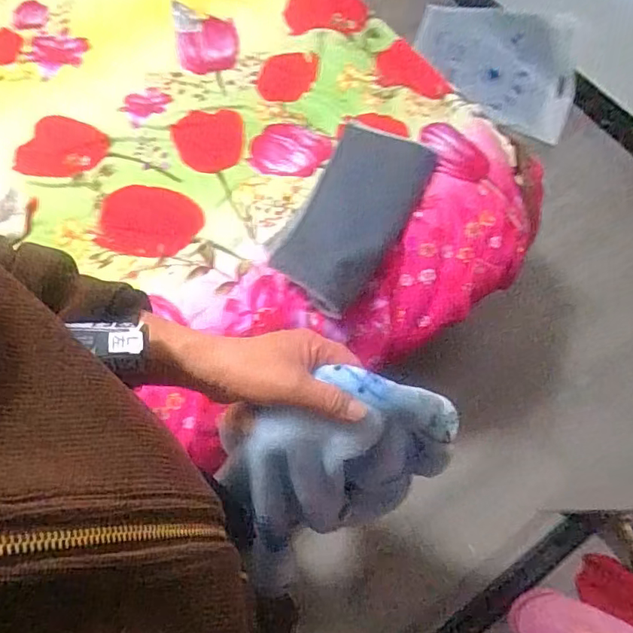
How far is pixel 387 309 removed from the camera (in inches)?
34.29

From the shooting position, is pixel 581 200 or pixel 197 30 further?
pixel 581 200

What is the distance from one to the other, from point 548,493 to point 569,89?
1278mm

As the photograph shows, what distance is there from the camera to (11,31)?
41.22 inches

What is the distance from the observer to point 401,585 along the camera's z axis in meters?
1.19

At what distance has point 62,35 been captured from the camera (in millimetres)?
1054

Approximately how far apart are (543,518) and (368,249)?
819 millimetres

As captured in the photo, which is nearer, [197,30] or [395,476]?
[395,476]

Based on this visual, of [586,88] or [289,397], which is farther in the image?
[586,88]

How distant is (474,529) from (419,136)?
37.41 inches

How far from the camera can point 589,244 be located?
1579 mm

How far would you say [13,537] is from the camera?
15.2cm

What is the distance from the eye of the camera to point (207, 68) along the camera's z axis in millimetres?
1059

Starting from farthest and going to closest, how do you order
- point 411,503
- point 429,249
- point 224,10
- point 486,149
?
point 411,503, point 224,10, point 486,149, point 429,249

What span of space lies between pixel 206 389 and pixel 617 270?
4.938 feet

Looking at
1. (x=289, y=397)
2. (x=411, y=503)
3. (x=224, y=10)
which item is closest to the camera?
(x=289, y=397)

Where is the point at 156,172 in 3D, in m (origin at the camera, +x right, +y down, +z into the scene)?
(-0.283, -0.252, 0.942)

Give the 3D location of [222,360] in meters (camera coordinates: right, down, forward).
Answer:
(-0.070, 0.033, 0.384)

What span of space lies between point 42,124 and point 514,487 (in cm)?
131.5

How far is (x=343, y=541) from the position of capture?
1.24m

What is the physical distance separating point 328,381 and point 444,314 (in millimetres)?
528

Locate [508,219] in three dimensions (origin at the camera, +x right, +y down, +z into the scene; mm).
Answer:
(320, -160, 902)

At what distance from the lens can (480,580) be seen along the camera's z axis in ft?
3.79
